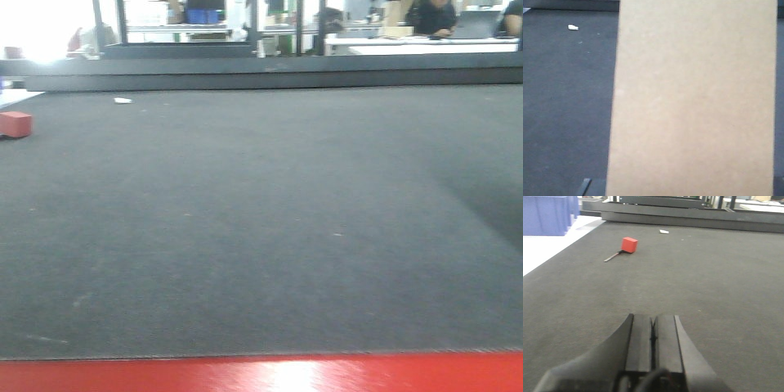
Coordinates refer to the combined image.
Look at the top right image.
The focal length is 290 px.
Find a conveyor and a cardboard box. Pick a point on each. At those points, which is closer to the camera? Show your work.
Conveyor: at (548, 116), depth ≈ 66.2 cm
Cardboard box: at (692, 121), depth ≈ 8.6 cm
Comparison: 8.6 < 66.2
Closer to the camera: cardboard box
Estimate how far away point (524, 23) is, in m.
1.08
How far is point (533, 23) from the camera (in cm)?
107.7
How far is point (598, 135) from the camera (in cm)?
60.8
